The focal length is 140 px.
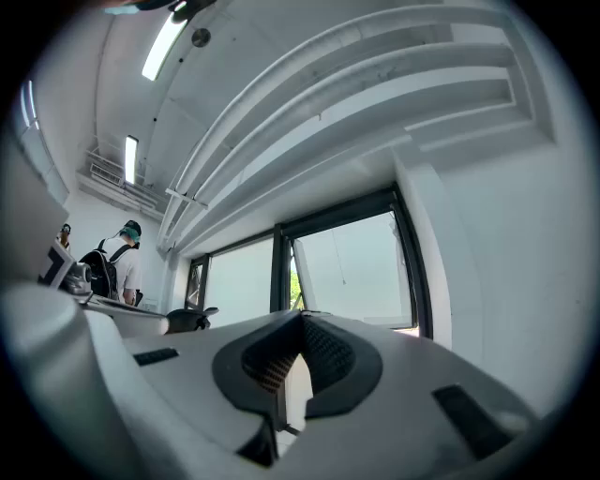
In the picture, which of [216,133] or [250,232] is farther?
[250,232]

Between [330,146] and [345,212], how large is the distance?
413 mm

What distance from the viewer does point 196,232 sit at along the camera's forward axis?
1.75 m

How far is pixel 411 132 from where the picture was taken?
1.578ft

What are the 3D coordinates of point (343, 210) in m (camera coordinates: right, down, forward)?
(0.279, -0.174, 0.893)

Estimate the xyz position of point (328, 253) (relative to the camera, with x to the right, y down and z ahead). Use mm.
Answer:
(210, 125, 1055)

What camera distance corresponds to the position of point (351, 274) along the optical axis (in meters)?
0.96

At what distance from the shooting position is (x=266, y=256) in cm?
132.4

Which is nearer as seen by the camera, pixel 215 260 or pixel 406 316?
pixel 406 316

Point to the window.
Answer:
[361, 273]

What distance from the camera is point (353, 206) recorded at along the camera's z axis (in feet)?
2.82

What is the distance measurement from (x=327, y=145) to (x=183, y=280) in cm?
324.3

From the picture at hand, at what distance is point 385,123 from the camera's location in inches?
22.32

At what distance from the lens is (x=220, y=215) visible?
1362mm

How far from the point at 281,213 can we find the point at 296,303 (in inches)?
28.52

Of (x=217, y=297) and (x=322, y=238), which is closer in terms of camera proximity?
(x=322, y=238)

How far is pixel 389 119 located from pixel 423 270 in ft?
2.58

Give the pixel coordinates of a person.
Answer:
(116, 262)

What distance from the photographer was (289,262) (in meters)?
1.11
